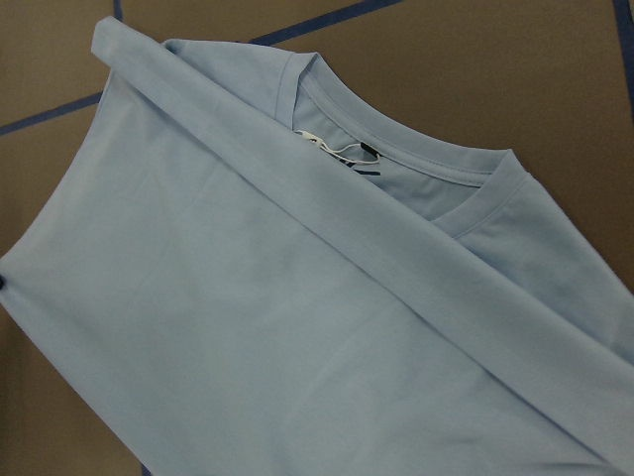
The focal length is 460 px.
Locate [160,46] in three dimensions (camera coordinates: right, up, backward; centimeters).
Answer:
(-13.7, 16.6, -39.8)

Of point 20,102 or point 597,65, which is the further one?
point 20,102

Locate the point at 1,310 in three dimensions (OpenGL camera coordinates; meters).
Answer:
(-0.324, -0.076, -0.466)

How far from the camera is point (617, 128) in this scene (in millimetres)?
271

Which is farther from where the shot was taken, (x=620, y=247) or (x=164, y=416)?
(x=164, y=416)

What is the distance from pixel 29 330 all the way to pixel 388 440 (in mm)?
357

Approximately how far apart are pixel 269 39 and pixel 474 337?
0.27 meters

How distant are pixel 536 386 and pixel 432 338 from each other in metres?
0.07

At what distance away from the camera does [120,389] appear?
400 mm

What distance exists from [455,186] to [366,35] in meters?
0.13

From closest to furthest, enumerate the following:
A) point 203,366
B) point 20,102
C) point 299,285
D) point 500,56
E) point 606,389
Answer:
point 606,389
point 500,56
point 299,285
point 203,366
point 20,102

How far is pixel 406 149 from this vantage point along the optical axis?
319 mm

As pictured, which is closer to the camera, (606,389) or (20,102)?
(606,389)

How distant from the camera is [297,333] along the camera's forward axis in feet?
1.12

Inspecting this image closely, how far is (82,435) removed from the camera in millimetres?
417

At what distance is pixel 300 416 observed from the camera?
1.100ft

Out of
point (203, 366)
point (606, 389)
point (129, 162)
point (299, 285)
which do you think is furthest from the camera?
point (129, 162)

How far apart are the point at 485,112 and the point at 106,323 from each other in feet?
1.18

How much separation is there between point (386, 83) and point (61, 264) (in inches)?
13.45

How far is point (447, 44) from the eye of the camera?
0.31 metres

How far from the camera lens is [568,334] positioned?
26.7cm

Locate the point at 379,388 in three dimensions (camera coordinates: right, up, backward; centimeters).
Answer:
(4.2, -10.4, -31.4)

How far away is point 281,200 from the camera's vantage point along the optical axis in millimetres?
349
